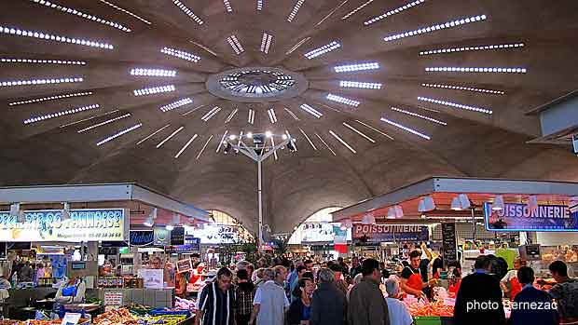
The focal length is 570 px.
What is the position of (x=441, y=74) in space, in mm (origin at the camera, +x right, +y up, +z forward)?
(5087, 2956, 19141)

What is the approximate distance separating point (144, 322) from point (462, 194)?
7.55 metres

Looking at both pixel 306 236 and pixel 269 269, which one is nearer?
pixel 269 269

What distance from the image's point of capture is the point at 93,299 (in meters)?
12.1

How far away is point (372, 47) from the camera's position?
17734mm

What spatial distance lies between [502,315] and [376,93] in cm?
1621

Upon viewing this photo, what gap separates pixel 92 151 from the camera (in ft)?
93.0

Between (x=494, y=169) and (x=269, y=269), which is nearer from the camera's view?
(x=269, y=269)

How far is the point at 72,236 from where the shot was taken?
38.7 feet

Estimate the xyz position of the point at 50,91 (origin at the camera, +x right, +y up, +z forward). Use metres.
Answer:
(-8.01, 2.38, 19.28)

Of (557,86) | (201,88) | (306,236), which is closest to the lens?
(557,86)

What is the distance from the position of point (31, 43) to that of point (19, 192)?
4.87 metres

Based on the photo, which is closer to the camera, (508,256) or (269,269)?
(269,269)

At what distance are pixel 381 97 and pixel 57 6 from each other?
1255 cm

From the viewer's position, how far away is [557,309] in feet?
24.2

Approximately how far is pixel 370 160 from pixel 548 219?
1985 cm

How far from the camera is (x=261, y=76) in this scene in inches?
834

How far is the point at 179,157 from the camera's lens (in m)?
33.6

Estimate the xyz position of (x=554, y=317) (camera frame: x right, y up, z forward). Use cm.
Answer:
(311, -181, 672)

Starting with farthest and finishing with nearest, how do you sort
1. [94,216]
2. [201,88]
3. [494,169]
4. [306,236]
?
[306,236] > [494,169] > [201,88] > [94,216]

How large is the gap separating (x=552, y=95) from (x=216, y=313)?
631 inches

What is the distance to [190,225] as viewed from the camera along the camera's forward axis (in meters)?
24.5

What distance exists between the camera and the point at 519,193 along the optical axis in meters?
13.2
